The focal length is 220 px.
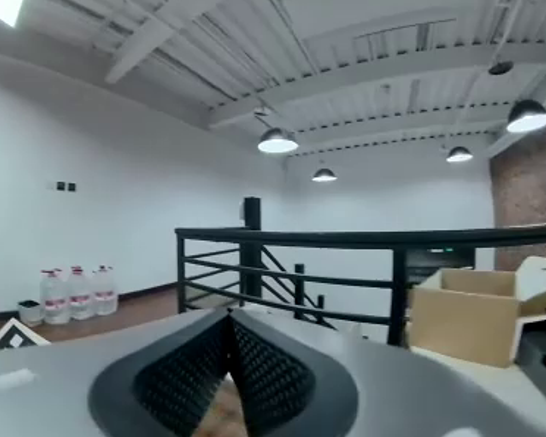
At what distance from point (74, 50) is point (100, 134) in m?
1.073

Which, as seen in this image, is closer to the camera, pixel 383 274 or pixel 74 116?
pixel 74 116

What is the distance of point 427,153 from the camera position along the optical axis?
510.1 cm

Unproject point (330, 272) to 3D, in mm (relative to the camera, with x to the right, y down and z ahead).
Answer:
(1474, 1352, 5608)

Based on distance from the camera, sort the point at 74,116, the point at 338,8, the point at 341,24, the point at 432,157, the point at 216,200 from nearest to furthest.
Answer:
the point at 338,8 → the point at 341,24 → the point at 74,116 → the point at 216,200 → the point at 432,157

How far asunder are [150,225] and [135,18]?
2.466 metres

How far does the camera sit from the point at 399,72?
2.214 metres

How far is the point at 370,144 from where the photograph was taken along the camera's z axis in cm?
574.7

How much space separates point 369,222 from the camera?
18.735 ft

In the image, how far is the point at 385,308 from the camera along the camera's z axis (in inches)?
197.34

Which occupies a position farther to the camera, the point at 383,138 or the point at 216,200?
the point at 383,138

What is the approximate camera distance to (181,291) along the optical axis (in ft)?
5.215

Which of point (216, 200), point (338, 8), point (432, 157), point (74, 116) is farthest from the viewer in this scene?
point (432, 157)

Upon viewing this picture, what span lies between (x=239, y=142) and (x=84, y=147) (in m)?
3.151

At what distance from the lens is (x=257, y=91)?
10.179ft

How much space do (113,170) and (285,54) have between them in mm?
2537

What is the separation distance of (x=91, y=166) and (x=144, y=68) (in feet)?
4.794

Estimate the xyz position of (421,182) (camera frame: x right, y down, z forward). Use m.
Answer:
(3.769, -0.830, 5.176)

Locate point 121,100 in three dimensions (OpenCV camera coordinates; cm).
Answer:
(-187.0, -148.3, 214.4)

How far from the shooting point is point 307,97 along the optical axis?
275.5cm

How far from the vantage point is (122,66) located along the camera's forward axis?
1.724 meters

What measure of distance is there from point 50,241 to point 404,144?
7.167m

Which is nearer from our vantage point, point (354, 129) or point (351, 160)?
point (354, 129)
